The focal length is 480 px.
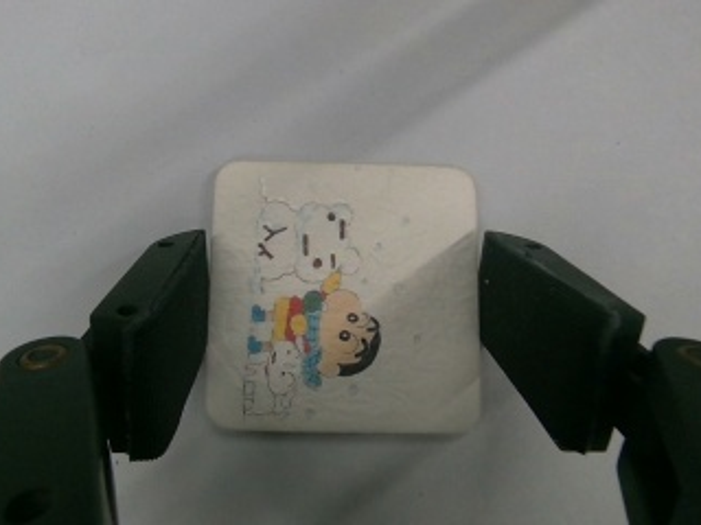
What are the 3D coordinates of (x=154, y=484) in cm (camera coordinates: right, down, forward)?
(-4.2, 4.8, 9.9)

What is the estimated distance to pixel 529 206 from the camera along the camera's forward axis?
0.113 meters

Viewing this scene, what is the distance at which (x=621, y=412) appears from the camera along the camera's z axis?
0.235 ft

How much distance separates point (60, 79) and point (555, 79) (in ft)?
0.385

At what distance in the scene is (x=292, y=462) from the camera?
0.102 m

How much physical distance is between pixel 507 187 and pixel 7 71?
0.395 ft

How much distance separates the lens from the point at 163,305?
2.72 inches

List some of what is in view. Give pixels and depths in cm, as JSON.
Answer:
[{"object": "small white square block", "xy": [347, 298], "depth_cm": 10.3}]

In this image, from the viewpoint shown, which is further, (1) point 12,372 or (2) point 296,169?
(2) point 296,169

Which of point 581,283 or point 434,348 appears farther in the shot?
point 434,348

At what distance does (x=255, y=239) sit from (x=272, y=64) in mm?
43

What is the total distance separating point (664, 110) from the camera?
119mm

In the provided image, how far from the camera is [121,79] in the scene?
0.107 m

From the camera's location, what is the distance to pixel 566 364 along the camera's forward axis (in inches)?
2.95

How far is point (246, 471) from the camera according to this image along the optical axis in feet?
0.330

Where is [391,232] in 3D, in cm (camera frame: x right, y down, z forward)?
(0.9, -0.7, 10.6)

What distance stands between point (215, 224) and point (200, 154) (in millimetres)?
18
